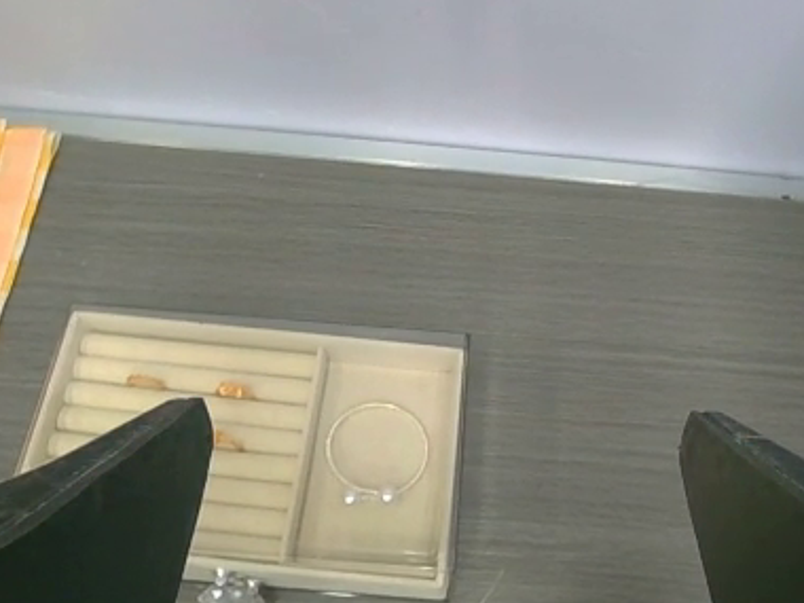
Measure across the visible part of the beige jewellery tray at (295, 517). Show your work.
Real size ≈ 13.7 cm
Edge pixels: (232, 570), (251, 321)
Size in the image = √((251 - 232)² + (570 - 321)²) = 250 px
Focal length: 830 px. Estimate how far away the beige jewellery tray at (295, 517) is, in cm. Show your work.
Distance from the camera = focal length × real size / size in the image = 830 × 13.7 / 250 = 45.5 cm
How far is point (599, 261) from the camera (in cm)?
62.0
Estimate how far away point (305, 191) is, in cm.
64.0
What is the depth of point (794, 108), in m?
0.609
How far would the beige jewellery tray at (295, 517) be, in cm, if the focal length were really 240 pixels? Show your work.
Distance from the camera = focal length × real size / size in the image = 240 × 13.7 / 250 = 13.2 cm
